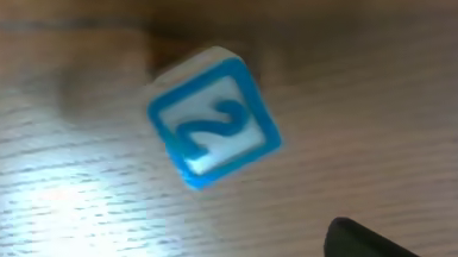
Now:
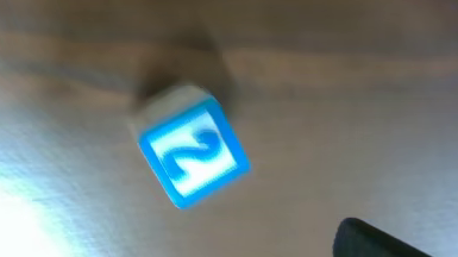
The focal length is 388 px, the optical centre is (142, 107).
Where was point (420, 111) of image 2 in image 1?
out of view
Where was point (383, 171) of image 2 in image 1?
out of view
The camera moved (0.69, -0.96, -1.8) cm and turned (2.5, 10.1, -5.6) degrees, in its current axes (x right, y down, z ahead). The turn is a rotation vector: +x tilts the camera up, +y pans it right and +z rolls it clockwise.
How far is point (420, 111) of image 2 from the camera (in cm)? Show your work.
Same point in image 1: out of view, so can't triangulate
Depth by eye ≈ 17.2 cm
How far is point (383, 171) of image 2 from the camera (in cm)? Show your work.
Same point in image 1: out of view, so can't triangulate
Depth by eye ≈ 17.5 cm
